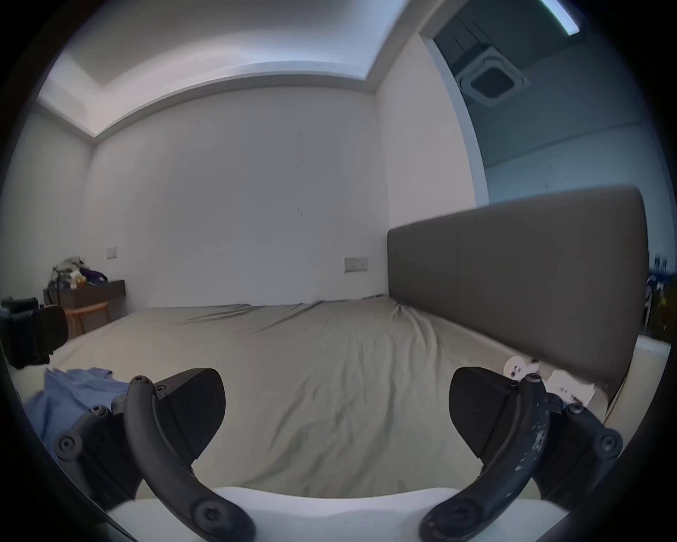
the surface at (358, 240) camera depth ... 147 centimeters
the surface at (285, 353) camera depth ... 66 centimeters
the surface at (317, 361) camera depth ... 61 centimeters
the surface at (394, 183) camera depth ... 138 centimeters
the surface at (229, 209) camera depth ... 125 centimeters
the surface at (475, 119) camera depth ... 367 centimeters
